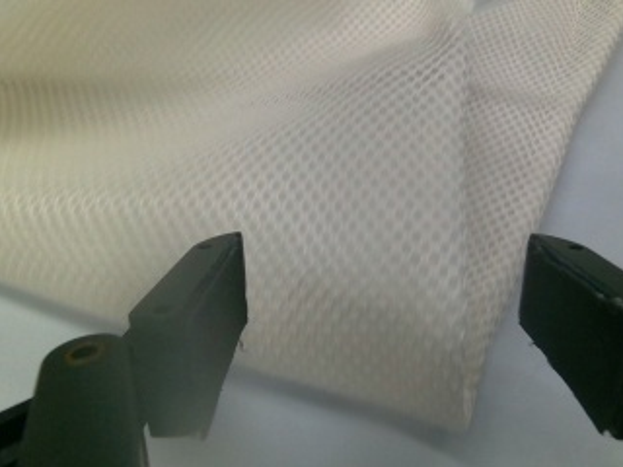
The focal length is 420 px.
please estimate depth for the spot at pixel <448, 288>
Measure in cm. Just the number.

9.5

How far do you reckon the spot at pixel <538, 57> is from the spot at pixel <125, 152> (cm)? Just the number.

19.3

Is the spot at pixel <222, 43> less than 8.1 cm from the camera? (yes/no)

No

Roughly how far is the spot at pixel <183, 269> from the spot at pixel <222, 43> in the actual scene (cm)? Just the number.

14.1

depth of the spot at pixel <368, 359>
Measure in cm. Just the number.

10.0

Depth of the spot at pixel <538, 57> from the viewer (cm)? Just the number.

19.9

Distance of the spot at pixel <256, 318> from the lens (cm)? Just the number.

11.1

